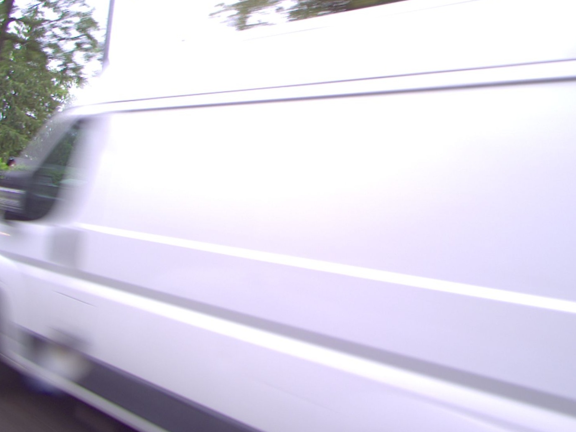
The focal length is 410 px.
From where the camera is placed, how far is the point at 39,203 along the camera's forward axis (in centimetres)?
285

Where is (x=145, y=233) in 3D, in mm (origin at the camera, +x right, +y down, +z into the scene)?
(-740, 89, 2187)

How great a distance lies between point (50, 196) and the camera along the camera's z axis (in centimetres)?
274

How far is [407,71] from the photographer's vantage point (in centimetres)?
147

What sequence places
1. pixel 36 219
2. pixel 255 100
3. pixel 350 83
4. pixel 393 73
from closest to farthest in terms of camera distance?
pixel 393 73 < pixel 350 83 < pixel 255 100 < pixel 36 219

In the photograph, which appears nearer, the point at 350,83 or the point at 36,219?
the point at 350,83

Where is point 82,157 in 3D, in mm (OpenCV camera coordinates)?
(-1229, -335, 2536)

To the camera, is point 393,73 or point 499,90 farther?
point 393,73

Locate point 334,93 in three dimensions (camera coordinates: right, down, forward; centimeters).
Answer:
(19, -47, 163)

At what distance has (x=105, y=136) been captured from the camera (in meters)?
2.53

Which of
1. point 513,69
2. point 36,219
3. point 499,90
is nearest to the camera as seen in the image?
point 513,69

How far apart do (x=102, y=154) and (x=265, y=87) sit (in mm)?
1160

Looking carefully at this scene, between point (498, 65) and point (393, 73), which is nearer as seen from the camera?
point (498, 65)

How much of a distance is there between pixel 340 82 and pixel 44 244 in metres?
2.15

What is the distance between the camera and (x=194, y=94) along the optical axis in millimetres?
2178

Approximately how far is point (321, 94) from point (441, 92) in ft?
1.71

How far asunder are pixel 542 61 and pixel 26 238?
9.94 feet

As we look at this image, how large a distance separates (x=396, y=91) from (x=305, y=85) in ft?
1.33

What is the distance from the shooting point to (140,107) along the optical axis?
2.39m

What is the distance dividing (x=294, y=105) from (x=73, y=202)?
1527 mm

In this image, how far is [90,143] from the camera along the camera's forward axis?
8.37 ft

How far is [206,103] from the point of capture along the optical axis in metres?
2.11

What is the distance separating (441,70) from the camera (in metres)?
1.36
